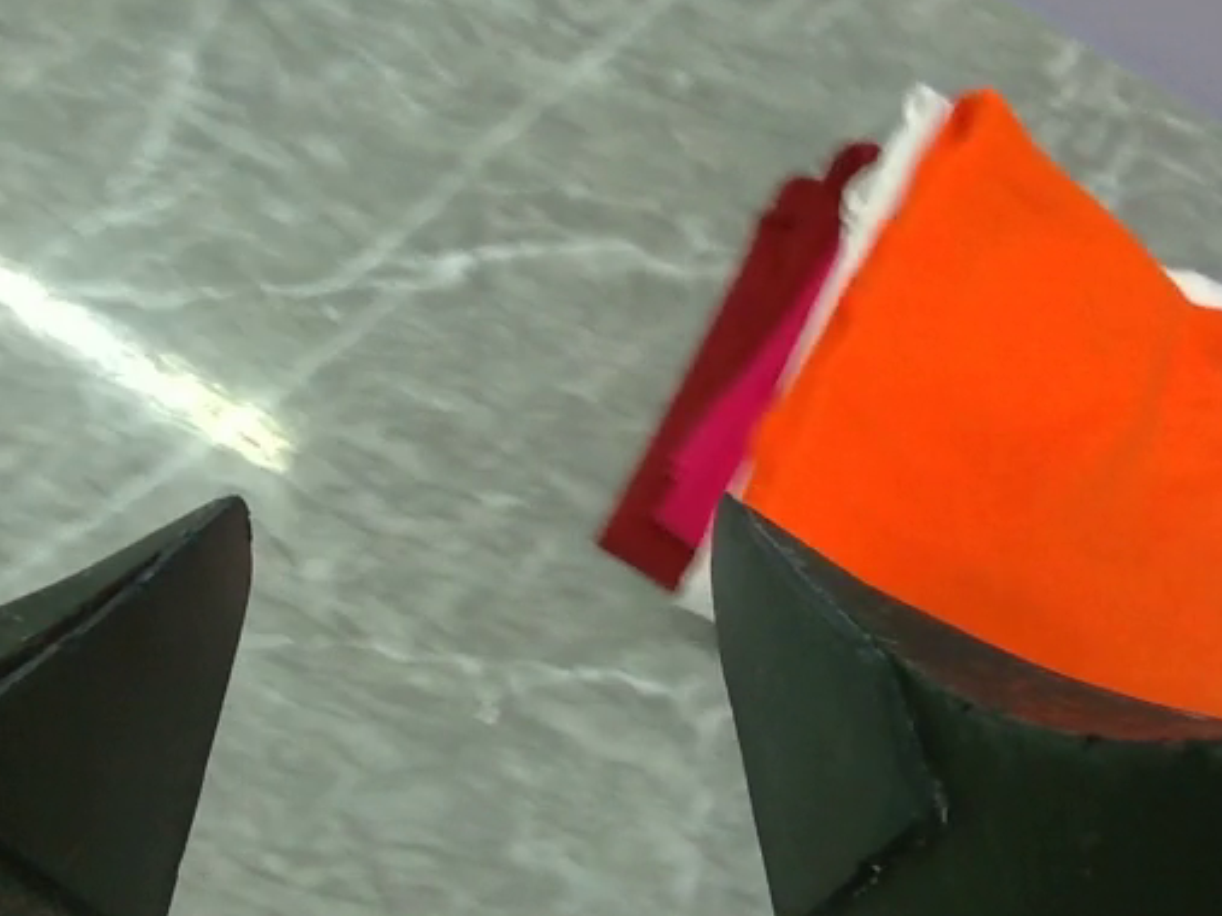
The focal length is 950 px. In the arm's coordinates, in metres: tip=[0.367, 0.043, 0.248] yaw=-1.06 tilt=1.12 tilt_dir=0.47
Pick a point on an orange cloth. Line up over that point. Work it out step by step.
Orange cloth: at (1013, 437)
Going straight down, the gripper lands at: (444, 596)
Gap right in the picture ≈ 0.194 m
Gap up in the picture ≈ 0.052 m
Picture right, in the arm's axes = (cos(yaw), sin(yaw)) = (cos(-1.06), sin(-1.06)) = (0.489, -0.872)
Picture up, in the arm's axes = (-sin(yaw), cos(yaw)) = (0.872, 0.489)
Move = gap right × picture right + gap up × picture up = 0.194 × (0.489, -0.872) + 0.052 × (0.872, 0.489) = (0.140, -0.144) m
New position = tip + move = (0.367, 0.043) + (0.140, -0.144) = (0.507, -0.101) m
Length of the move = √(0.140² + (-0.144)²) = 0.201 m
Lined up before moving (within 0.02 m)? 0.201 ≥ 0.02, so no
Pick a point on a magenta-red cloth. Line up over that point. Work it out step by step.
Magenta-red cloth: at (709, 459)
Going straight down, the gripper lands at: (444, 596)
Gap right in the picture ≈ 0.100 m
Gap up in the picture ≈ 0.052 m
Picture right, in the arm's axes = (cos(yaw), sin(yaw)) = (cos(-1.06), sin(-1.06)) = (0.489, -0.872)
Picture up, in the arm's axes = (-sin(yaw), cos(yaw)) = (0.872, 0.489)
Move = gap right × picture right + gap up × picture up = 0.100 × (0.489, -0.872) + 0.052 × (0.872, 0.489) = (0.094, -0.062) m
New position = tip + move = (0.367, 0.043) + (0.094, -0.062) = (0.461, -0.019) m
Length of the move = √(0.094² + (-0.062)²) = 0.113 m
Lined up before moving (within 0.02 m)? 0.113 ≥ 0.02, so no
